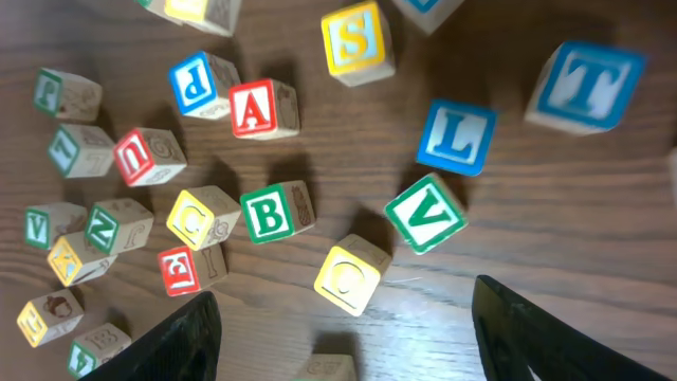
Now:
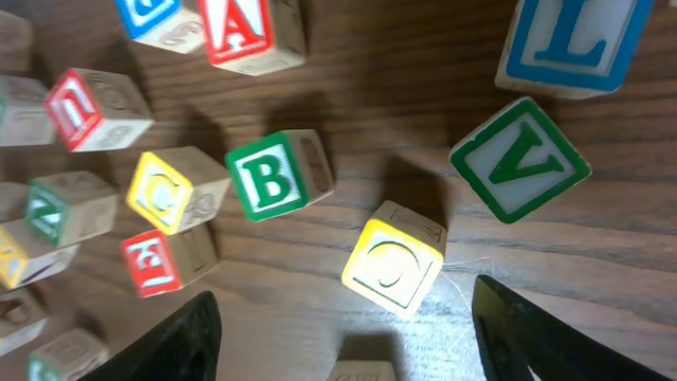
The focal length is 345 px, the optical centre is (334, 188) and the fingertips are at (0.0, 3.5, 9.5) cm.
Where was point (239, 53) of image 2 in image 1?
[253, 130]
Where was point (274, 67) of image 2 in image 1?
[276, 136]
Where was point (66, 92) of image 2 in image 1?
[128, 143]
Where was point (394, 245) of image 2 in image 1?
[348, 265]
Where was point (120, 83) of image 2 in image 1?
[165, 137]
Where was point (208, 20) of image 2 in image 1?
[235, 108]
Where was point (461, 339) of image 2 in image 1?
[400, 338]
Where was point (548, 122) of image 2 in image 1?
[443, 189]
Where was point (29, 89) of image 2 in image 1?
[96, 135]
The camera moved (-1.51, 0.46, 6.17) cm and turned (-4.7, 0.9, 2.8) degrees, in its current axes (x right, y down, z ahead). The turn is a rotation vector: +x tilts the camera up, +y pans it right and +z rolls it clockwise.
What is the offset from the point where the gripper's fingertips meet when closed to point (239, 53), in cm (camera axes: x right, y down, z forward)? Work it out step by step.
In image 1: (253, 130)
Lens distortion: small
Without the rotation = (253, 130) rotated by (4.7, -0.9, -2.8) degrees = (242, 104)
Disparity in y = 104 - 53 = 51 px
Pixels from centre = 104 - 188 = -84 px
Depth = (focal length * move down - pixels from centre * move ahead) / disparity = (345 * 0.46 - (-84) * 6.17) / 51 = (158.7 - (-518.28)) / 51 = 676.98 / 51 = 13.3 cm
Right of the camera = (x - centre x) * depth / focal length = (239 - 334) * 13.3 / 345 = -3.7 cm
Down from the camera = (y - centre y) * depth / focal length = (53 - 188) * 13.3 / 345 = -5.2 cm
Offset = (right, down, depth) - fingertips = (-3.7, -5.2, 13.3) - (0.0, 3.5, 9.5) = (-3.7, -8.7, 3.8) cm
Between the fingers? no
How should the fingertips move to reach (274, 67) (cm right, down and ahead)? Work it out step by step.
In image 1: (276, 136)
Lens distortion: small
Without the rotation = (276, 136) rotated by (4.7, -0.9, -2.8) degrees = (266, 110)
Disparity in y = 110 - 67 = 43 px
Pixels from centre = 110 - 188 = -78 px
Depth = (focal length * move down - pixels from centre * move ahead) / disparity = (345 * 0.46 - (-78) * 6.17) / 43 = (158.7 - (-481.26)) / 43 = 639.96 / 43 = 14.9 cm
Right of the camera = (x - centre x) * depth / focal length = (274 - 334) * 14.9 / 345 = -2.6 cm
Down from the camera = (y - centre y) * depth / focal length = (67 - 188) * 14.9 / 345 = -5.2 cm
Offset = (right, down, depth) - fingertips = (-2.6, -5.2, 14.9) - (0.0, 3.5, 9.5) = (-2.6, -8.7, 5.4) cm
Between the fingers? no
